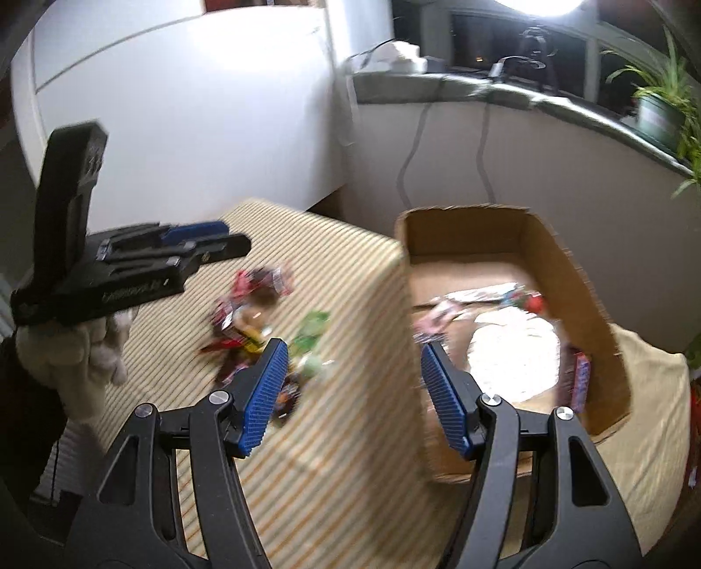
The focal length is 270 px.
Query: I want to know how far the point at (403, 156) is from the camera. (in mm)
Result: around 568 millimetres
Query: Does the point at (528, 183) appear deeper in the image than the point at (513, 333)? True or false?
Result: true
Query: Work out how far the point at (387, 487) is from the point at (528, 183). (in mm)
Result: around 548 millimetres
Query: What's the z-distance of the point at (387, 487) from the camera, in mm?
Result: around 151 millimetres
Query: Compare the depth of the point at (484, 477) and the point at (402, 336); which is closer to the camera?
Result: the point at (484, 477)
